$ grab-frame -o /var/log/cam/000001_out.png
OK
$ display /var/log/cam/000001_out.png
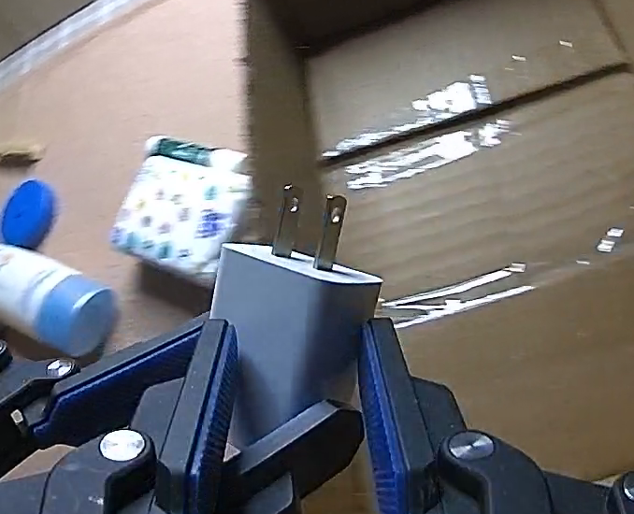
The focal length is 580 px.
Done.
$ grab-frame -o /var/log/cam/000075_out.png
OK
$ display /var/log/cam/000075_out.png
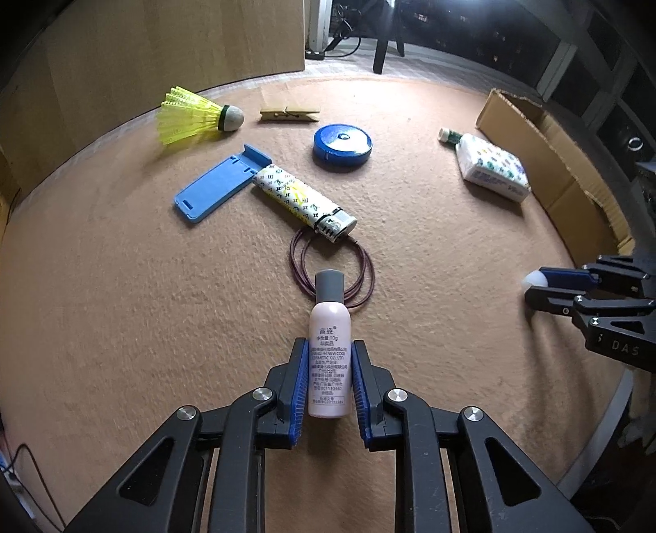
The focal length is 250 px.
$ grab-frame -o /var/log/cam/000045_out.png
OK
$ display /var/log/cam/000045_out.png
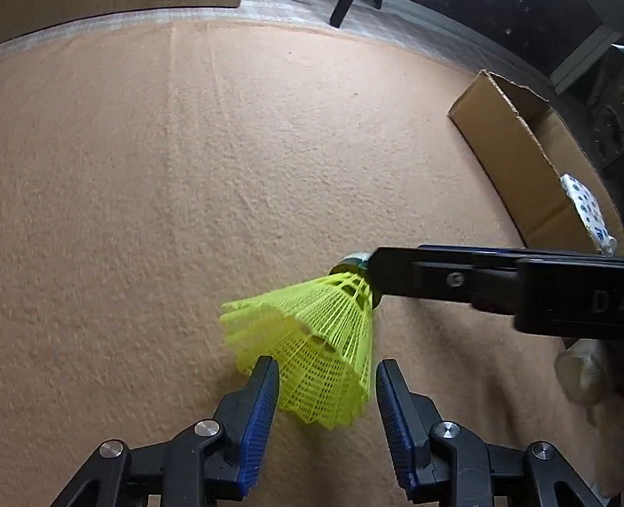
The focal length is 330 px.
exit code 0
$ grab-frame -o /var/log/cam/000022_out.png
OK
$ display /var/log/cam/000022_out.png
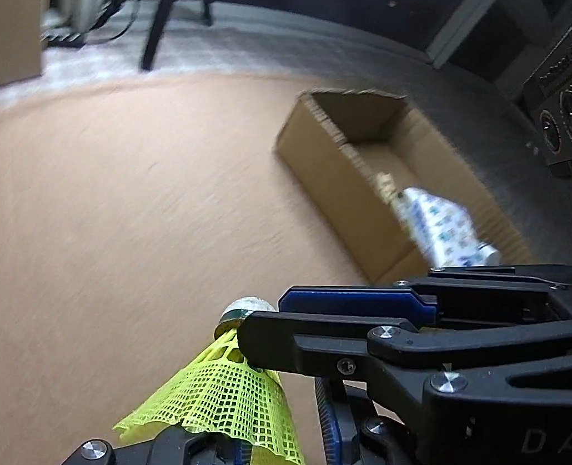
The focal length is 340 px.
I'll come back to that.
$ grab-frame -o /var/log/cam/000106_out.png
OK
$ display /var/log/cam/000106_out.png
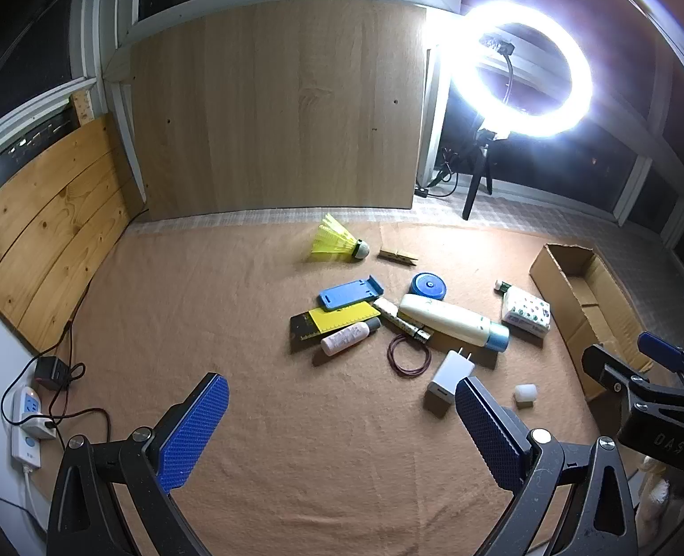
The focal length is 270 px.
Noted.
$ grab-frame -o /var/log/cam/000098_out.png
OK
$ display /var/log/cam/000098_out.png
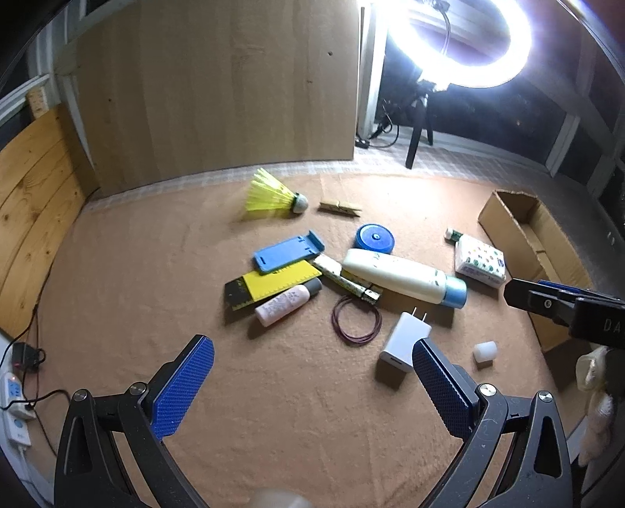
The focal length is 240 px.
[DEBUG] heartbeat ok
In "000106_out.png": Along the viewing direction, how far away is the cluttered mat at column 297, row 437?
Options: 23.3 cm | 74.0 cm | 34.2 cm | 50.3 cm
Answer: 23.3 cm
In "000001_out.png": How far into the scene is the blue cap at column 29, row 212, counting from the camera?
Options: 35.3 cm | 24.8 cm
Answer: 35.3 cm
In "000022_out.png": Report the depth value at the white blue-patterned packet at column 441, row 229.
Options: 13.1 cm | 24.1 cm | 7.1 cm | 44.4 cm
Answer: 24.1 cm
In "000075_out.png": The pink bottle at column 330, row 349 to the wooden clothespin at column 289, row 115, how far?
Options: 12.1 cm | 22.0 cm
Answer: 22.0 cm
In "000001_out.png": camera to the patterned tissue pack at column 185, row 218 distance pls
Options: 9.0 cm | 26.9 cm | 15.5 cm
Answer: 26.9 cm
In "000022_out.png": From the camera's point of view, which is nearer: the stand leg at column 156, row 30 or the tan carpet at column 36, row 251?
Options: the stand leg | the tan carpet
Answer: the tan carpet
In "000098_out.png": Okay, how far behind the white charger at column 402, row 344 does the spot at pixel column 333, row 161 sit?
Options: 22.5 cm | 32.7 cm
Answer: 22.5 cm
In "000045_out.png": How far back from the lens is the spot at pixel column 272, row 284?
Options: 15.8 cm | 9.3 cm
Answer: 15.8 cm
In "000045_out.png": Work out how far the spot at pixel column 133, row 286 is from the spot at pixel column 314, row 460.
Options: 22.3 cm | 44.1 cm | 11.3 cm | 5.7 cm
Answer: 11.3 cm
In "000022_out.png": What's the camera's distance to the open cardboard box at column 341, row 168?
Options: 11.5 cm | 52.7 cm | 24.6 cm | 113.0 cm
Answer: 24.6 cm
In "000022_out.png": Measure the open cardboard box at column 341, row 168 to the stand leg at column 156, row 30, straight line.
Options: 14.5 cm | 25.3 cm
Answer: 25.3 cm
